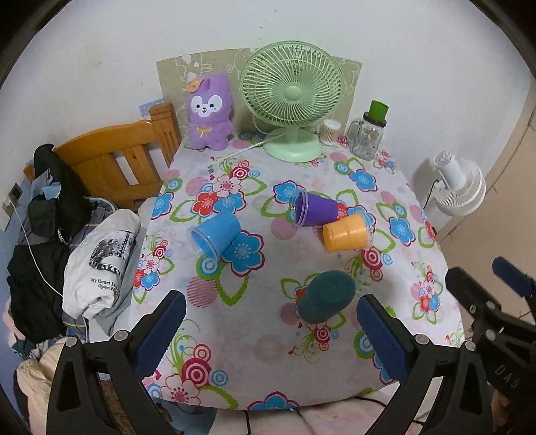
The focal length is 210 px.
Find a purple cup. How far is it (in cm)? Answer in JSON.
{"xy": [315, 209], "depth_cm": 37.3}
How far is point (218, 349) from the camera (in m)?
0.286
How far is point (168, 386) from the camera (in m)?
0.239
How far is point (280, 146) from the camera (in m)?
0.543
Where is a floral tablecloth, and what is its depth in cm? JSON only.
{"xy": [268, 345], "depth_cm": 29.5}
